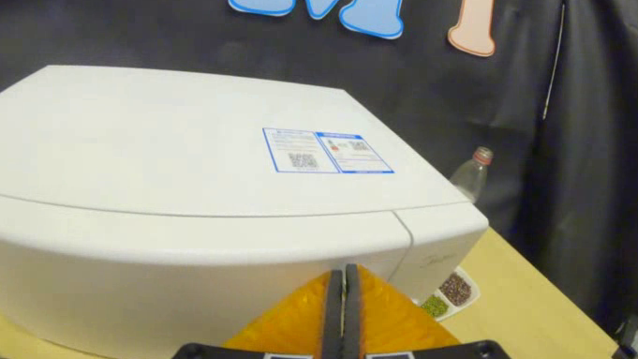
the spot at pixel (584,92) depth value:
0.59 m
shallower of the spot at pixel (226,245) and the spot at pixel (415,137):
the spot at pixel (226,245)
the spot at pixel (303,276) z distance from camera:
0.14 m
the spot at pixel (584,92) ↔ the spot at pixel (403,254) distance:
0.90 m
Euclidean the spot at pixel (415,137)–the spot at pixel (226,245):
0.62 m
